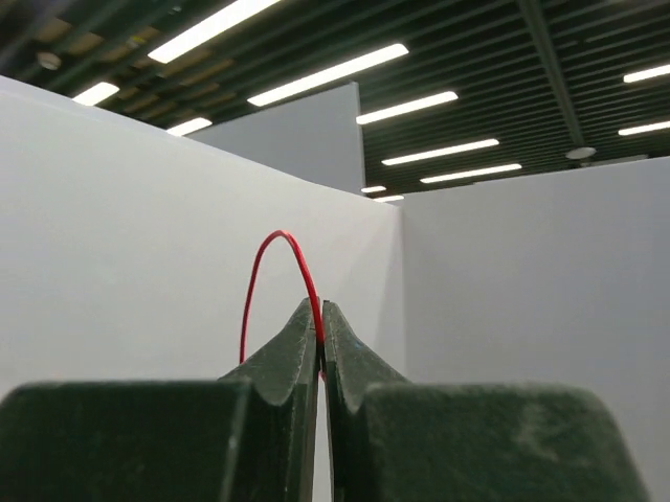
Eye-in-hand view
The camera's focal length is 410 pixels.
- point column 96, row 277 depth: 34.6 cm
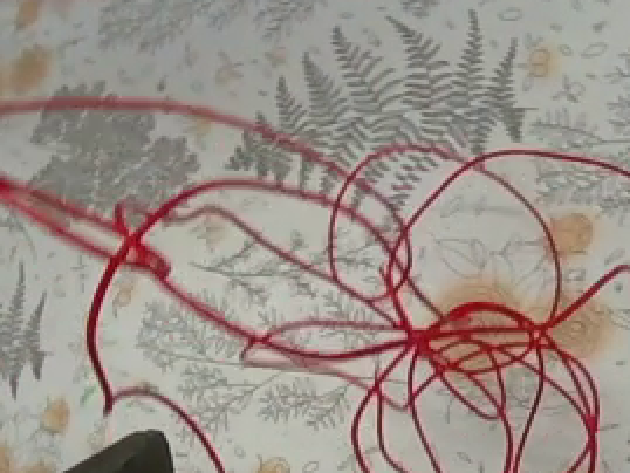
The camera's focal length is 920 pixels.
- point column 373, row 300 depth: 41.7 cm
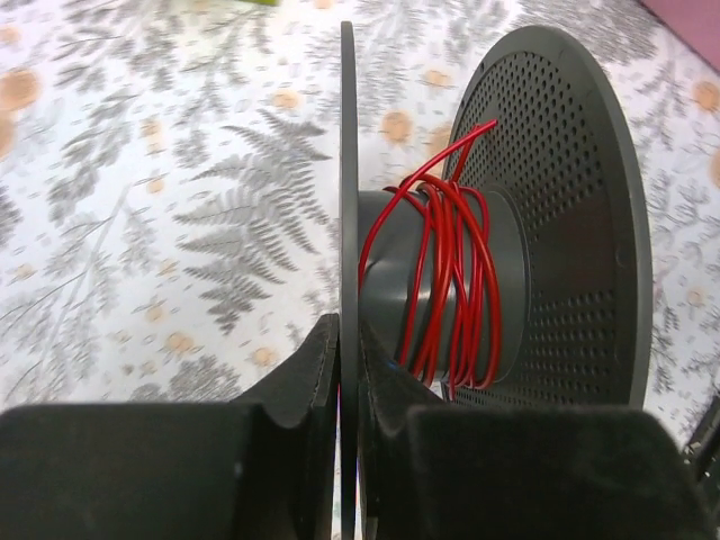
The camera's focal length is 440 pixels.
- point column 89, row 241 depth: 30.3 cm
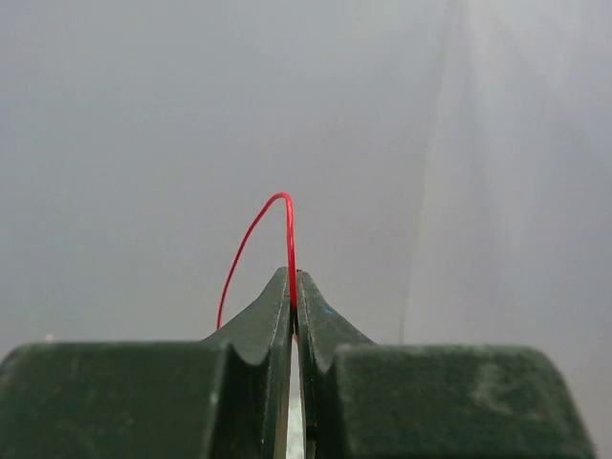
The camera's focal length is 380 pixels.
- point column 549, row 97 depth: 62.2 cm
